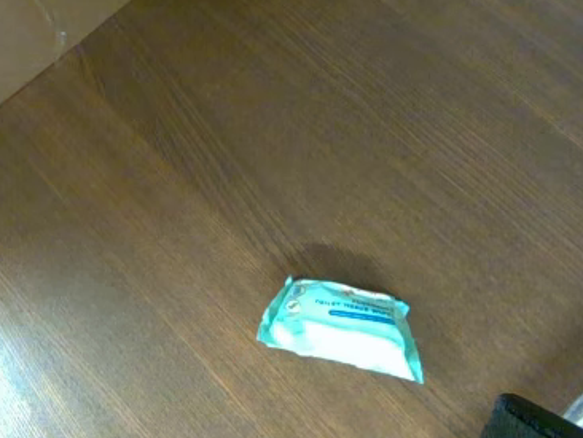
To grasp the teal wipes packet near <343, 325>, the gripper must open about 6.0 cm.
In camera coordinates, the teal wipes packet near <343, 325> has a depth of 38.8 cm.
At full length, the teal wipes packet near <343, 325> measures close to 11.5 cm.
